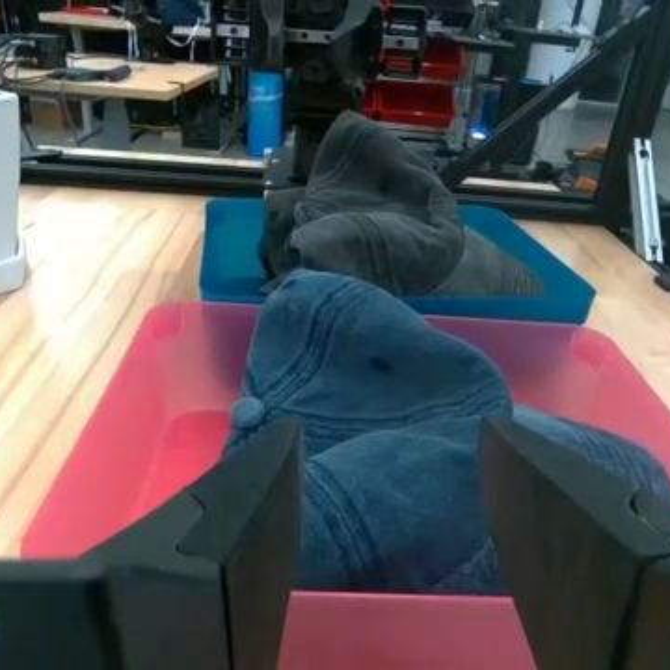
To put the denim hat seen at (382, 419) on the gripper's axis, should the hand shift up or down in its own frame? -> down
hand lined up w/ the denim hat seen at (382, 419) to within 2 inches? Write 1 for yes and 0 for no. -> 0
